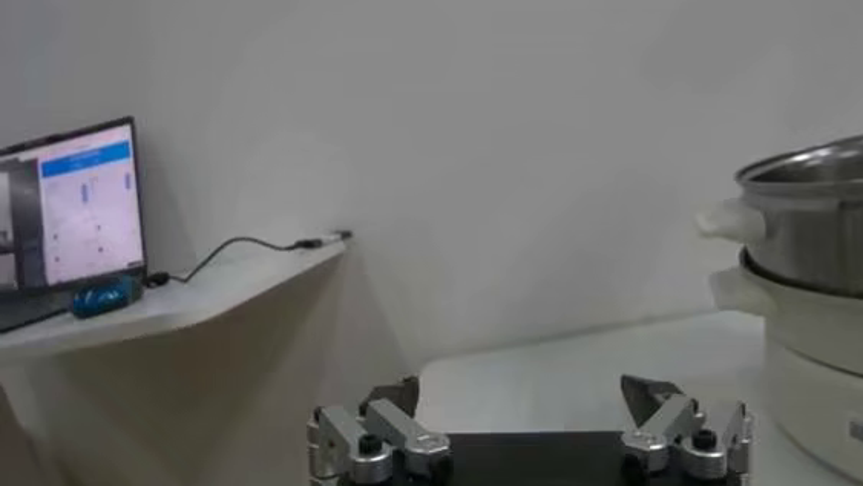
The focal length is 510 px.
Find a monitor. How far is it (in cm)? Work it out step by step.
Pixel: (69, 183)
Opposite edges: (61, 136), (73, 283)
Size in the image = sqrt((73 - 61)**2 + (283 - 136)**2) = 147 px
True size ~ 22.9 cm
Depth = focal length * true size / size in the image = 510 * 22.9 / 147 = 79.4 cm
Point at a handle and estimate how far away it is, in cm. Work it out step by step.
Pixel: (733, 221)
Opposite edges: (696, 220), (764, 220)
Size in the image = 764 - 696 = 68 px
True size ~ 4.8 cm
Depth = focal length * true size / size in the image = 510 * 4.8 / 68 = 36.0 cm
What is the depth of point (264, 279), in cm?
54.3
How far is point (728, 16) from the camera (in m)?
0.64
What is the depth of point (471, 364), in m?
0.73
